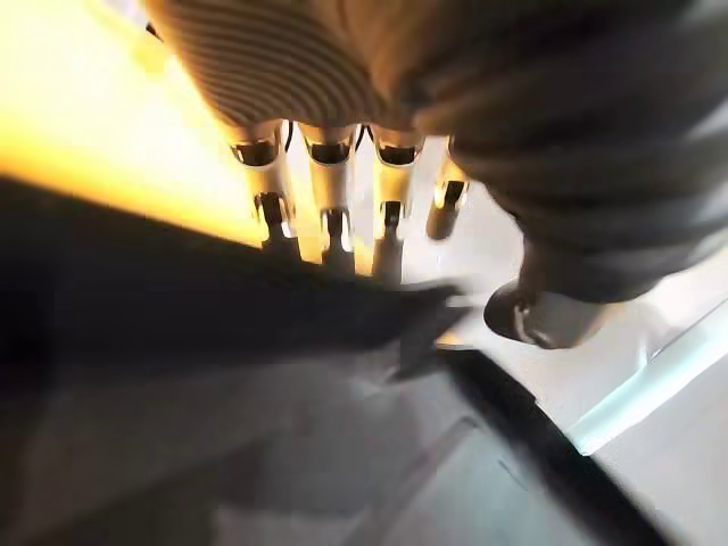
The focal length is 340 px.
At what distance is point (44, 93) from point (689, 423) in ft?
2.624

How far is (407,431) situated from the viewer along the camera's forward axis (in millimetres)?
115

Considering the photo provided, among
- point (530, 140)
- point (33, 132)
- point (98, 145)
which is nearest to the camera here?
point (530, 140)

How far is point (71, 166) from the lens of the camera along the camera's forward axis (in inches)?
4.44

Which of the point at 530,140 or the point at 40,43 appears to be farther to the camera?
the point at 40,43

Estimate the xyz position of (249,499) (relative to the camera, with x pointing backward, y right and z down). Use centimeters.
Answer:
(-7.9, -2.8, 4.9)

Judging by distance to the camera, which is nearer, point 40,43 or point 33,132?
point 33,132

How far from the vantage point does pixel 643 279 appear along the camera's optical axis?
79mm

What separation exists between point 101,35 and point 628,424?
2.534 ft

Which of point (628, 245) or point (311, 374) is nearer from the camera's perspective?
point (628, 245)

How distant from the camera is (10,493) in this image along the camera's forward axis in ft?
0.194

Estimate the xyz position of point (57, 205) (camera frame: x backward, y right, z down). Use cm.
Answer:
(-9.2, -8.5, -2.2)

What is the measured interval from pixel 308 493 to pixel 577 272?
0.086 m

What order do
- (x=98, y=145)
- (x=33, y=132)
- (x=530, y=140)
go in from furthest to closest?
1. (x=98, y=145)
2. (x=33, y=132)
3. (x=530, y=140)

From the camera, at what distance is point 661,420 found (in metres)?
0.548

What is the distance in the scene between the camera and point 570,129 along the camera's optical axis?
0.062 metres

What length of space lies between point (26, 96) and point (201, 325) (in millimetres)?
136

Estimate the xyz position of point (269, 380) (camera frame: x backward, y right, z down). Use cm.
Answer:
(-10.0, -3.1, 2.7)

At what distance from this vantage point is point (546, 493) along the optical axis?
0.125 metres

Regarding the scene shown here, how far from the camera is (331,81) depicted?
3.98 inches

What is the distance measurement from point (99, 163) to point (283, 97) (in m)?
0.104

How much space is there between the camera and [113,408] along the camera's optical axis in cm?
7.5

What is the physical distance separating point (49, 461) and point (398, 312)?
11.9 cm
